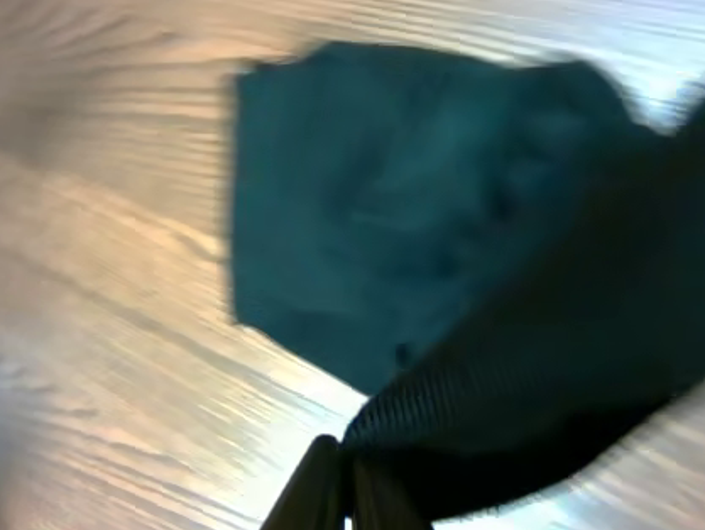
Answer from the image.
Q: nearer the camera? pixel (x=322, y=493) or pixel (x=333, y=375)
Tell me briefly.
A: Closer: pixel (x=322, y=493)
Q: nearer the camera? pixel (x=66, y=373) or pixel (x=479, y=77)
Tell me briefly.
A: Closer: pixel (x=479, y=77)
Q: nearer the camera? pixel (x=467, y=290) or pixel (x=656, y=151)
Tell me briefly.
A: Closer: pixel (x=656, y=151)
